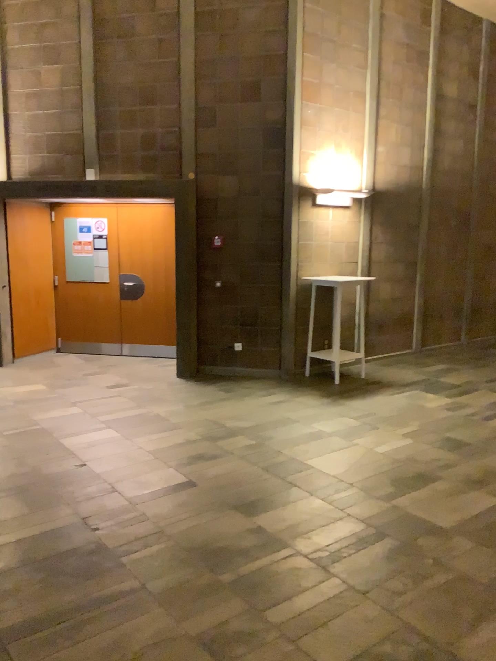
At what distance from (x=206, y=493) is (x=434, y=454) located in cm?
175

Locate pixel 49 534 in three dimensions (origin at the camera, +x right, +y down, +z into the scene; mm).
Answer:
(-1030, 1100, 2850)

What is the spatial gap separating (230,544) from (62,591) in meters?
0.82

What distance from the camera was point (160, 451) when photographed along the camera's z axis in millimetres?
4020

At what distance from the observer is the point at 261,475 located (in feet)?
12.0

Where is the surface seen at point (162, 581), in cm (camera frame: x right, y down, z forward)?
(-38, 117, 248)

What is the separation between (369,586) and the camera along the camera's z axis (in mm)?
2473

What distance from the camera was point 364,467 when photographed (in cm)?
378

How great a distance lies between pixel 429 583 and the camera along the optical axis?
250 centimetres

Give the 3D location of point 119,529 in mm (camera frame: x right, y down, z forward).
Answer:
(-682, 1098, 2916)

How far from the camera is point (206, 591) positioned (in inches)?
95.0

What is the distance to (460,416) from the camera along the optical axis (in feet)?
15.9

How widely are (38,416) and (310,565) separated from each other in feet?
10.1

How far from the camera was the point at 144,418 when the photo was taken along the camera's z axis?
4.77 m

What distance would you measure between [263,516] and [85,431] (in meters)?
1.96

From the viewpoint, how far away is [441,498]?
333 cm
